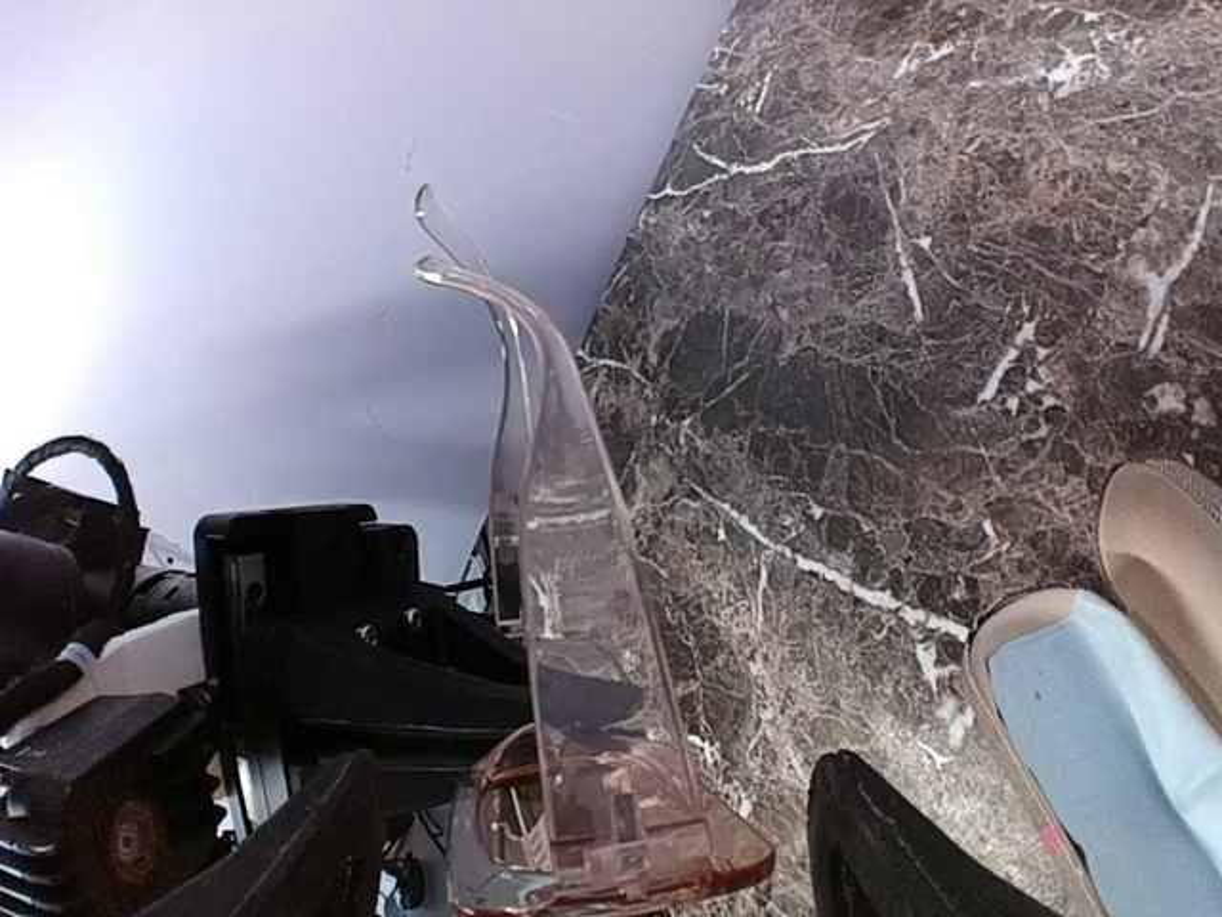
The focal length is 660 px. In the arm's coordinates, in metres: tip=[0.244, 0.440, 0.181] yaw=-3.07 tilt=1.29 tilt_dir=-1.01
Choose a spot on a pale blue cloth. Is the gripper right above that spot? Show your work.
Pale blue cloth: at (1121, 753)
Going straight down, the gripper lands at: (1036, 757)
Gap right in the image ≈ 0.036 m
Gap up in the image ≈ -0.008 m
Image right, in the arm's axes = (cos(yaw), sin(yaw)) = (cos(-3.07), sin(-3.07)) = (-0.997, -0.072)
Image up, in the arm's axes = (-sin(yaw), cos(yaw)) = (0.072, -0.997)
Move = gap right × image right + gap up × image up = 0.036 × (-0.997, -0.072) + (-0.008) × (0.072, -0.997) = (-0.036, 0.005) m
Goal = tip + move = (0.244, 0.440) + (-0.036, 0.005) = (0.208, 0.445) m
Length of the move = √((-0.036)² + 0.005²) = 0.036 m
Lined up (within 0.02 m)? 0.036 ≥ 0.02, so no
